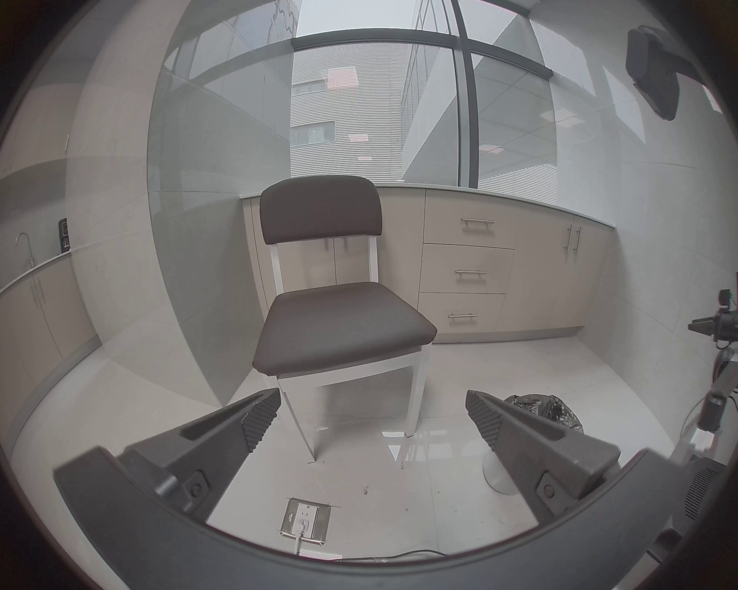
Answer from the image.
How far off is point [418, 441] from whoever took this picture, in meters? 0.567 m
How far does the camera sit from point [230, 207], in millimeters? 669 mm
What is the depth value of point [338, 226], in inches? 24.0 in
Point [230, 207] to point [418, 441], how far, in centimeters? 112.7 cm
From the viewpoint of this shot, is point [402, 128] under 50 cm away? No
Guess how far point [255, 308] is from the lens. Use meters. 0.909 m
